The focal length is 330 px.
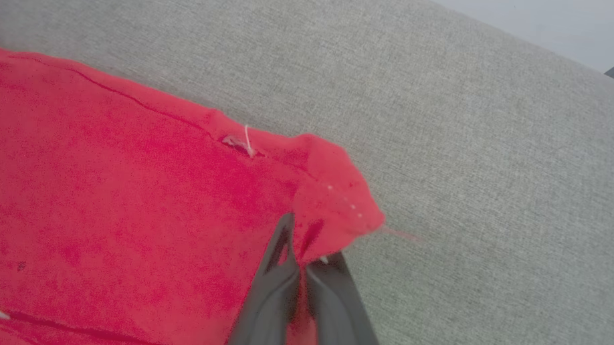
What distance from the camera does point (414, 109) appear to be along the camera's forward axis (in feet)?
0.686

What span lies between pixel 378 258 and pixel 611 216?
152 millimetres

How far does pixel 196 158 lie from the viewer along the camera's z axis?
0.575 ft

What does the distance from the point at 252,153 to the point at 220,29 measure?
0.098 m

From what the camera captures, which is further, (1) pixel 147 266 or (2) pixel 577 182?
(2) pixel 577 182

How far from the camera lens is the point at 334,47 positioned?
219 mm

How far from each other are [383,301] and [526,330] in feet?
0.254

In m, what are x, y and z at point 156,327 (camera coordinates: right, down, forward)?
(-0.069, 0.071, 0.149)

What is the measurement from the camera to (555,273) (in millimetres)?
185

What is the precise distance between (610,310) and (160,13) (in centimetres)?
32.5

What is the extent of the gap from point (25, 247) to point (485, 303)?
0.237 meters

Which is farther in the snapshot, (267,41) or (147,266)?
(267,41)

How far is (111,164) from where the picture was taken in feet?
0.567

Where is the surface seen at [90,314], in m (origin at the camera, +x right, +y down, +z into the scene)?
(-0.101, 0.066, 0.149)

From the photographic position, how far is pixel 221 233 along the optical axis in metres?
0.164

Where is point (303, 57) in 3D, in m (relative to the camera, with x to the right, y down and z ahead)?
(-0.002, -0.075, 0.213)

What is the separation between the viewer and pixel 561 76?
0.235 metres

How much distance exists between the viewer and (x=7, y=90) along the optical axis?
183mm

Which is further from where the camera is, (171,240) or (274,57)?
(274,57)

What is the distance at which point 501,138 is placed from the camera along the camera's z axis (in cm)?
21.0

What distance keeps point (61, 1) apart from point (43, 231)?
159mm
